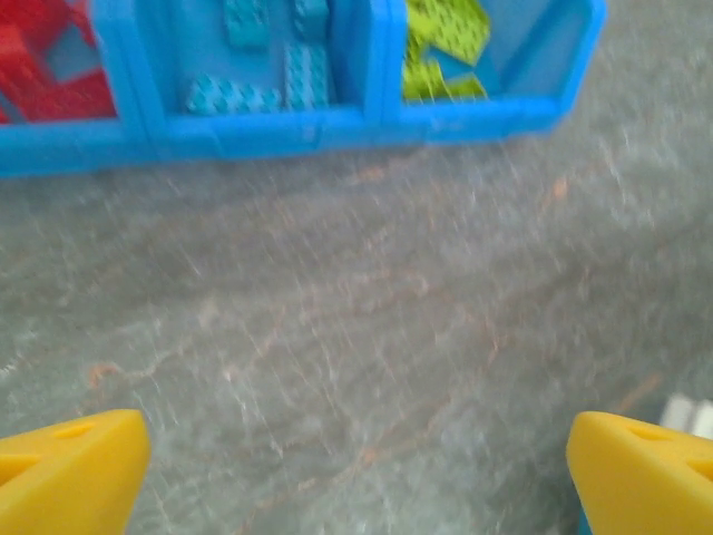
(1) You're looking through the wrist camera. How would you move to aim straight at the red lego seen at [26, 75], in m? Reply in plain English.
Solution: Move 0.229 m left and 0.061 m up.
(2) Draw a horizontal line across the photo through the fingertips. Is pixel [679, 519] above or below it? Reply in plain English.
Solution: In the photo, pixel [679, 519] is below the fingertips.
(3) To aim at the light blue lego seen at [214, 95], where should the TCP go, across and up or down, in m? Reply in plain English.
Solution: Move 0.108 m left and 0.047 m up.
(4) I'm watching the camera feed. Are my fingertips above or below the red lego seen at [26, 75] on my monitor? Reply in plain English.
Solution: In the picture, the fingertips are below the red lego seen at [26, 75].
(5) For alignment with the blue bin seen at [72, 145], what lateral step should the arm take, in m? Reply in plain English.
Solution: It comes to 0.175 m left.
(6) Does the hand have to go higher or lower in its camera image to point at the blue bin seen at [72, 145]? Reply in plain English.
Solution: Should be up.
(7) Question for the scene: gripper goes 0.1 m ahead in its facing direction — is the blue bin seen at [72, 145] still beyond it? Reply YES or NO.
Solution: YES
